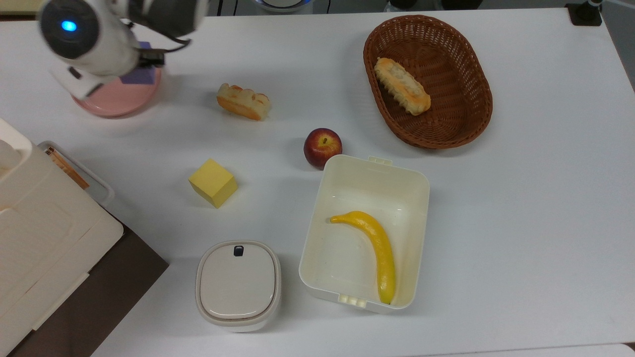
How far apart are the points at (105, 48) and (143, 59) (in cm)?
21.8
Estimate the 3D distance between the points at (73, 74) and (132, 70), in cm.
9.8
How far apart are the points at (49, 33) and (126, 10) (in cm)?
9.9
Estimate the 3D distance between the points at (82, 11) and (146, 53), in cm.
26.1
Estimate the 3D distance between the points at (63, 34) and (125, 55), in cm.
11.7
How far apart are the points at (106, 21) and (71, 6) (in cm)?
3.8
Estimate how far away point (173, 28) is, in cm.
57.8
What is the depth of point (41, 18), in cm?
50.6
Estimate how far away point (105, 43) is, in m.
0.532
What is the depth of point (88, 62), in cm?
54.0
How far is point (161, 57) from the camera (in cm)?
77.1
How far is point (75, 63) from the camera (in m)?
0.541
